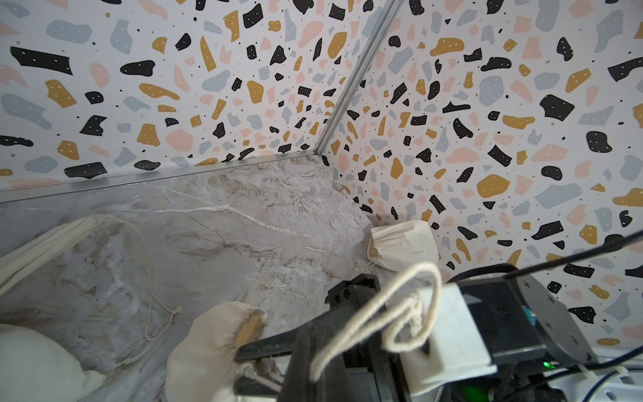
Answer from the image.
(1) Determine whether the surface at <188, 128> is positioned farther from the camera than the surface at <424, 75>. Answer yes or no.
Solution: No.
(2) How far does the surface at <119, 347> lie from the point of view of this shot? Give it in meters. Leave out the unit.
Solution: 0.319
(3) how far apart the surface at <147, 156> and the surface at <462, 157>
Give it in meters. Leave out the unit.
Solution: 0.762
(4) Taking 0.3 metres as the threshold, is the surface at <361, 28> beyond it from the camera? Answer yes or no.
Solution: Yes.
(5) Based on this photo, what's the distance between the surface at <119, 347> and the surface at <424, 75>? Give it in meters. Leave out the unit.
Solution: 0.823
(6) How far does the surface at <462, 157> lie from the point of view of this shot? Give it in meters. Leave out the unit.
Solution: 0.596
